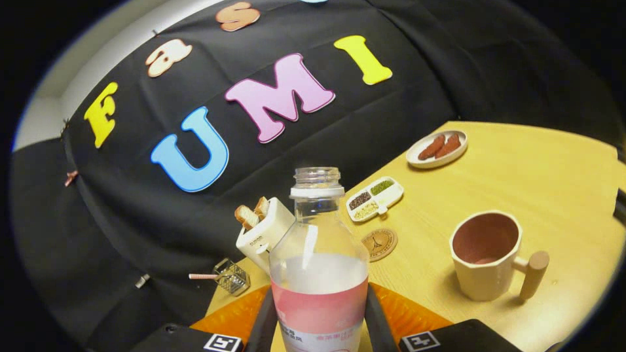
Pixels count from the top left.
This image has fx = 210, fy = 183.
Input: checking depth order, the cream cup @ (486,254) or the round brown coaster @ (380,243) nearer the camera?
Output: The cream cup is in front.
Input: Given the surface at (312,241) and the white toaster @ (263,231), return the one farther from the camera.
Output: The white toaster @ (263,231) is farther.
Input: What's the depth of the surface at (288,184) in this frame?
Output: Maybe 80.4 centimeters.
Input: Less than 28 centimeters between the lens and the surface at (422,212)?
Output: No
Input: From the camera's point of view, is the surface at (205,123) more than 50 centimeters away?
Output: Yes
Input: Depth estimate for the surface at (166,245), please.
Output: Roughly 72.1 centimeters from the viewpoint.
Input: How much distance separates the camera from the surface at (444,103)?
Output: Around 91.5 centimeters.
